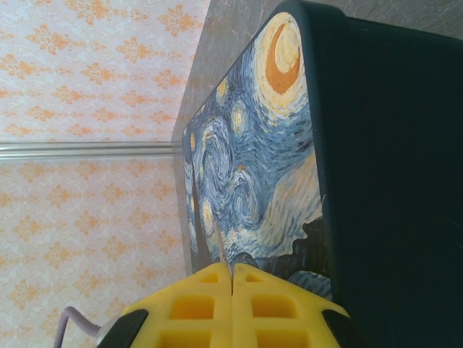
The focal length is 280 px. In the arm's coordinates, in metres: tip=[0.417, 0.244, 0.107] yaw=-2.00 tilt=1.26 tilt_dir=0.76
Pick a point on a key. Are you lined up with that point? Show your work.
Key: at (222, 250)
Going straight down, the gripper lands at: (282, 270)
Offset right in the picture: about -0.061 m
Offset up in the picture: about -0.014 m (as if seen from straight overhead; perspective puts the point's pixel above the landing spot)
Picture right, in the arm's axes = (cos(yaw), sin(yaw)) = (cos(-2.00), sin(-2.00)) = (-0.416, -0.909)
Picture up, in the arm's axes = (-sin(yaw), cos(yaw)) = (0.909, -0.416)
Move = offset right * picture right + offset up * picture up = -0.061 * (-0.416, -0.909) + (-0.014) * (0.909, -0.416) = (0.013, 0.061) m
Goal = tip + move = (0.417, 0.244) + (0.013, 0.061) = (0.430, 0.305) m
Distance to move = sqrt(0.013^2 + 0.061^2) = 0.062 m
Lined up (within 0.02 m)? 0.062 >= 0.02, so no
